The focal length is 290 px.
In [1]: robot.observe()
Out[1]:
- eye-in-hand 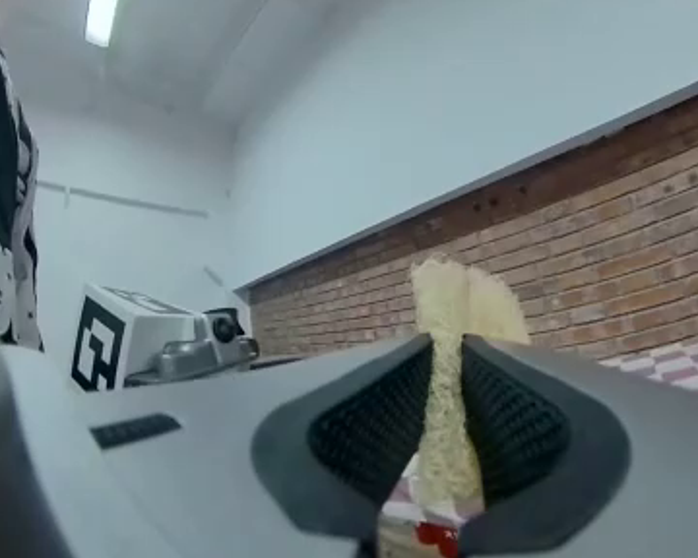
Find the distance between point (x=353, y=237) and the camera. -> 1.44m
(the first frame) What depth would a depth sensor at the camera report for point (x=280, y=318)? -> 2.36m
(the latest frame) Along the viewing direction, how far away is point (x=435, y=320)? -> 0.12m
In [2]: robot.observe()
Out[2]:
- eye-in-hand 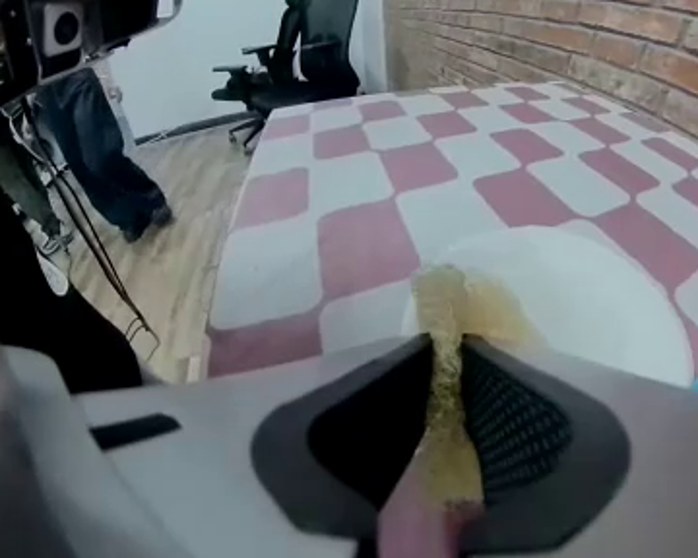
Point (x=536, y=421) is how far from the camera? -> 0.07m
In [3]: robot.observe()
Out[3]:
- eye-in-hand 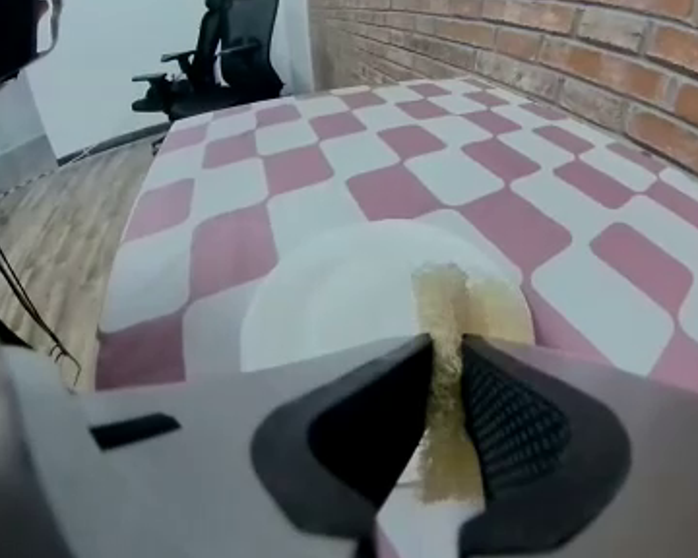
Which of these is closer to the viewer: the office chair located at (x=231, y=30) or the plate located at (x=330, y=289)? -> The plate
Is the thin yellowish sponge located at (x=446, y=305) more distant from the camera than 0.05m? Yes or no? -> Yes
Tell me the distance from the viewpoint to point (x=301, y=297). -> 0.19m
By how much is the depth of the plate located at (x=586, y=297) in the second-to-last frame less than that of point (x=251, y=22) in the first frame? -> 1.65m
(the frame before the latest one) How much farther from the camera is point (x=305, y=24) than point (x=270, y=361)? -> 1.29m
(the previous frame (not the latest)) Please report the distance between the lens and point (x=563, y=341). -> 0.14m
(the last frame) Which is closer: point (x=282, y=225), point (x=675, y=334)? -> Point (x=675, y=334)
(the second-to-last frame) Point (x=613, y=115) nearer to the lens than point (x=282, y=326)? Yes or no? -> No
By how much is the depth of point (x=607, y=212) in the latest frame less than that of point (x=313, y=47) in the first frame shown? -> 1.66m
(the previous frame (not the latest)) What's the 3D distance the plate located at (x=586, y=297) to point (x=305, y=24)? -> 2.13m
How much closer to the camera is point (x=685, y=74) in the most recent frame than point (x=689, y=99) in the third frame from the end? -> 0.23m
